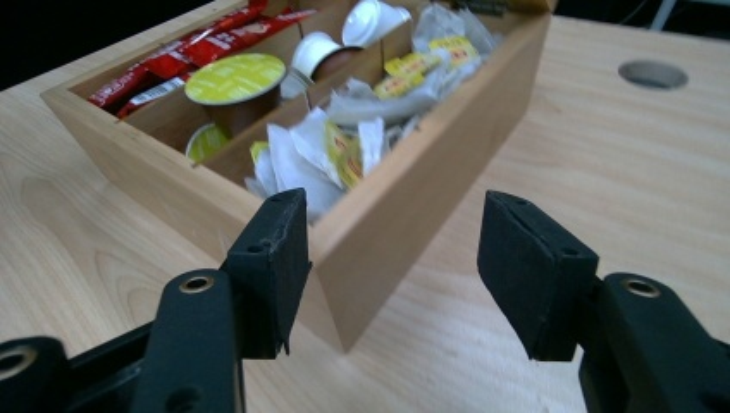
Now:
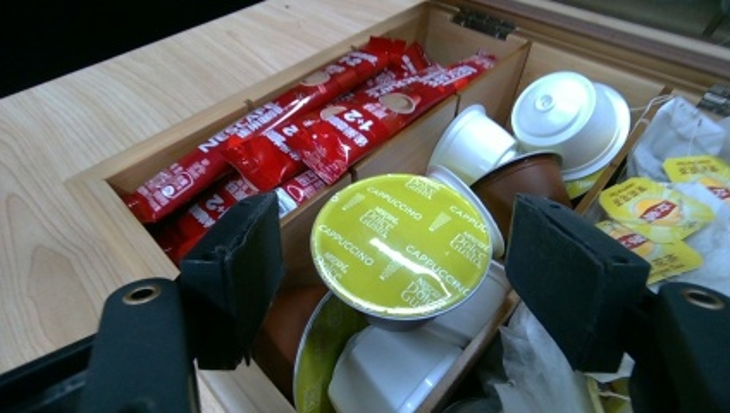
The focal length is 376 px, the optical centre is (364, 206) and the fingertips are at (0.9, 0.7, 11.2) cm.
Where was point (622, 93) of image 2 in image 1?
[411, 10]
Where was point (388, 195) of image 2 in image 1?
[231, 61]
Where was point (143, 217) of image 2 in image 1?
[97, 104]
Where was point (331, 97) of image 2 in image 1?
[215, 33]
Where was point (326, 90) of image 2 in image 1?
[212, 30]
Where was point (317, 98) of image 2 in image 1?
[206, 35]
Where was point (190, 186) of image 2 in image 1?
[122, 87]
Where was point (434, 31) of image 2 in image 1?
out of view
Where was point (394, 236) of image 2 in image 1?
[231, 75]
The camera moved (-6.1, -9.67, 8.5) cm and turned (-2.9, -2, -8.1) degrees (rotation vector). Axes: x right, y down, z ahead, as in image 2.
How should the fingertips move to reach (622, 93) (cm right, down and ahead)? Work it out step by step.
Same point in image 1: (411, 10)
Lens distortion: small
Corrected for the turn = (411, 10) rotated by (2.9, 2, 8.1) degrees = (455, -6)
Shift in x = 455 - 622 = -167 px
Pixels from centre = 455 - 364 = 91 px
Depth = (focal length · move right - pixels from centre · move ahead) / shift = (376 · (-6.1) - 91 · 8.5) / (-167) = (-2293.6 - 773.5) / (-167) = -3067.1 / (-167) = 18.4 cm
Right of the camera = (x - centre x) · depth / focal length = (622 - 364) · 18.4 / 376 = 12.6 cm
Down from the camera = (y - centre y) · depth / focal length = (93 - 206) · 18.4 / 376 = -5.5 cm
Offset = (right, down, depth) - fingertips = (12.6, -5.5, 18.4) - (0.9, 0.7, 11.2) = (11.7, -6.2, 7.2) cm
Between the fingers? no
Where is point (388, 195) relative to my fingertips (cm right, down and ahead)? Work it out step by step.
Same point in image 1: (231, 61)
Lens distortion: small
Corrected for the turn = (231, 61) rotated by (2.9, 2, 8.1) degrees = (266, 24)
Shift in y = 24 - 195 = -171 px
Pixels from centre = 24 - 206 = -182 px
Depth = (focal length · move down - pixels from centre · move ahead) / shift = (376 · (-9.67) - (-182) · 8.5) / (-171) = (-3635.92 - (-1547)) / (-171) = -2088.92 / (-171) = 12.2 cm
Right of the camera = (x - centre x) · depth / focal length = (388 - 364) · 12.2 / 376 = 0.8 cm
Down from the camera = (y - centre y) · depth / focal length = (195 - 206) · 12.2 / 376 = -0.4 cm
Offset = (right, down, depth) - fingertips = (0.8, -0.4, 12.2) - (0.9, 0.7, 11.2) = (-0.1, -1.1, 1.0) cm
Between the fingers? maybe
